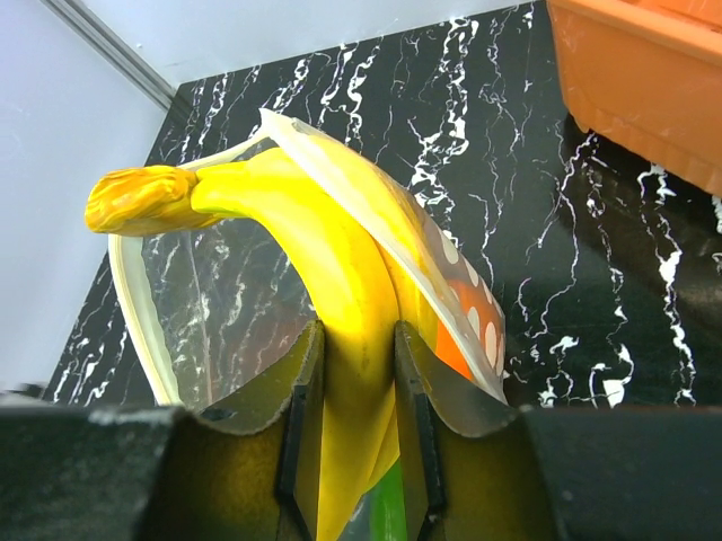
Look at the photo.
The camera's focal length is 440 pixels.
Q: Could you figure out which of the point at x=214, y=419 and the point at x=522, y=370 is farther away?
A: The point at x=522, y=370
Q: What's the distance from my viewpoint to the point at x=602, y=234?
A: 14.9 inches
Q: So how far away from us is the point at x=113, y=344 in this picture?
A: 22.8 inches
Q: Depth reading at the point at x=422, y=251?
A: 5.6 inches
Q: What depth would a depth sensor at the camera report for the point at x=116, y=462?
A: 1.2 inches
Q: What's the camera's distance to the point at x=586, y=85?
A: 13.8 inches
